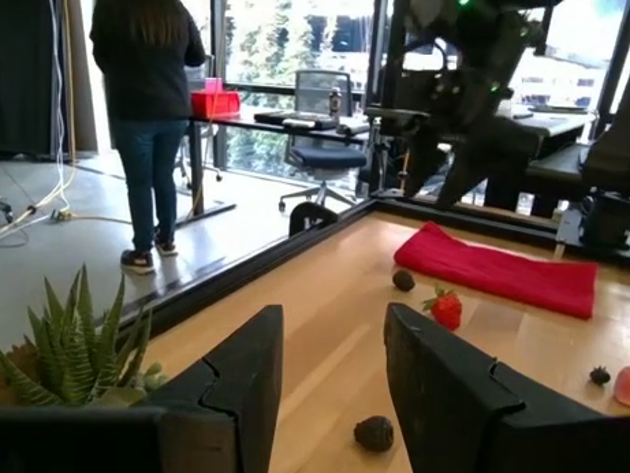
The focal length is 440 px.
Please work out how wide the dark berry @ (372, 432) is. Reply in plain English.

I'd say 1.1 inches.

Compute the depth of the dark berry @ (372, 432) in camera coordinates. Reply in plain English.

It's roughly 12.4 inches from the lens.

What distance separates the small red strawberry from the camera? Reply in plain English.

I'd say 18.4 inches.

